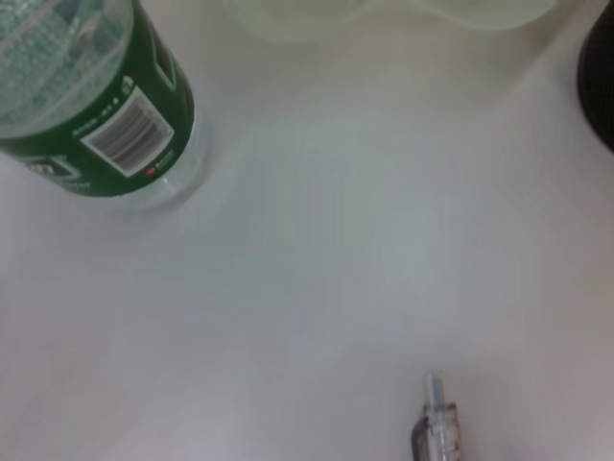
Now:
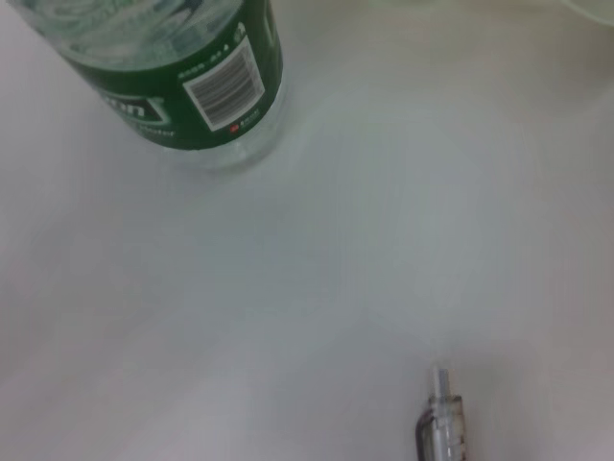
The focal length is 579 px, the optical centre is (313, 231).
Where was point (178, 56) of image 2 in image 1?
[67, 115]
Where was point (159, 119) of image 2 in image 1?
[70, 174]
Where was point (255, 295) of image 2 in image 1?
[199, 326]
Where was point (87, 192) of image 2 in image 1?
[28, 247]
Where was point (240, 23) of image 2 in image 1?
[125, 76]
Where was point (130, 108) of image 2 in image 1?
[40, 167]
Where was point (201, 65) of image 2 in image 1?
[94, 120]
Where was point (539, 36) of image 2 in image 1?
[444, 41]
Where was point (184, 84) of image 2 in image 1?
[82, 140]
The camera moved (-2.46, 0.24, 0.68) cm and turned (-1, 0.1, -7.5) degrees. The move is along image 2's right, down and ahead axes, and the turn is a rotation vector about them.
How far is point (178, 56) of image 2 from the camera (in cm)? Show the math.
In image 1: (67, 115)
Lens distortion: small
Corrected for the turn = (67, 115) rotated by (1, -0.1, 7.5) degrees = (83, 73)
Disparity in x = 83 - 178 = -95 px
Pixels from centre = 83 - 313 = -230 px
Depth = (focal length * move right - pixels from centre * move ahead) / disparity = (579 * (-2.46) - (-230) * 0.68) / (-95) = (-1424.34 - (-156.4)) / (-95) = -1267.94 / (-95) = 13.3 cm
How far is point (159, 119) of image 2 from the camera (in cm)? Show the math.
In image 1: (70, 174)
Lens distortion: small
Corrected for the turn = (70, 174) rotated by (1, -0.1, 7.5) degrees = (78, 132)
Disparity in x = 78 - 159 = -81 px
Pixels from centre = 78 - 313 = -235 px
Depth = (focal length * move right - pixels from centre * move ahead) / disparity = (579 * (-2.46) - (-235) * 0.68) / (-81) = (-1424.34 - (-159.8)) / (-81) = -1264.54 / (-81) = 15.6 cm
